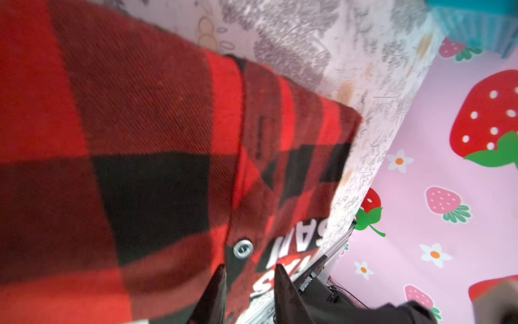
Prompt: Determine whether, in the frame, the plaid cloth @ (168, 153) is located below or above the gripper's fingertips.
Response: above

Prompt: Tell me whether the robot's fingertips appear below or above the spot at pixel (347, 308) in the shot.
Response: above

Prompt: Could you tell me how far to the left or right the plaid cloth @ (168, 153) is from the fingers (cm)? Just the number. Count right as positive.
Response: -3.0

